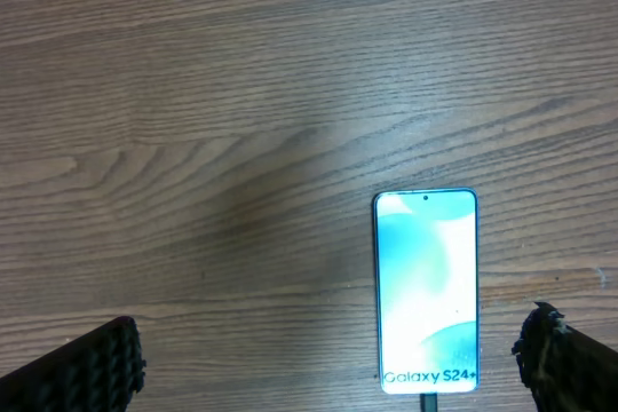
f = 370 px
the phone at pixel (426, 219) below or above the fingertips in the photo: Above.
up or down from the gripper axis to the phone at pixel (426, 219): Down.
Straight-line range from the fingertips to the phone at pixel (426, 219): 19 centimeters.
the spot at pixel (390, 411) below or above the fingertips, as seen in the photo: Below.
